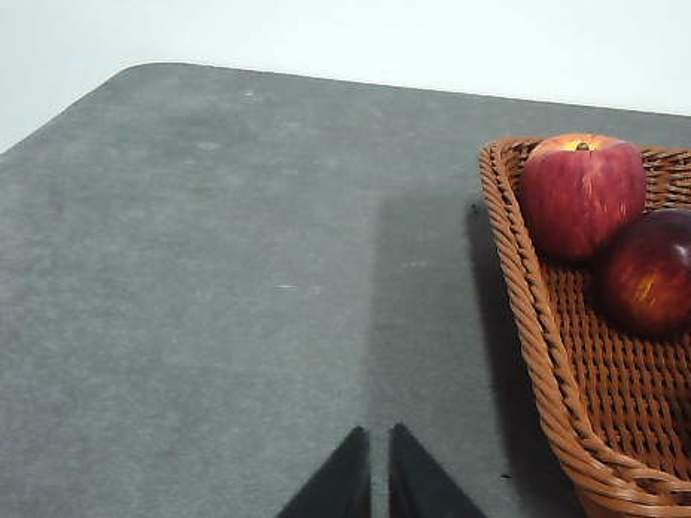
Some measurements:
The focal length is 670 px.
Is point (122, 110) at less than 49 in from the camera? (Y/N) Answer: Y.
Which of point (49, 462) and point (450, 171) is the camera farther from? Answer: point (450, 171)
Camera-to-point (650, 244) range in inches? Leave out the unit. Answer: 12.5
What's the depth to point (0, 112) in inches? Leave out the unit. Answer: 29.7
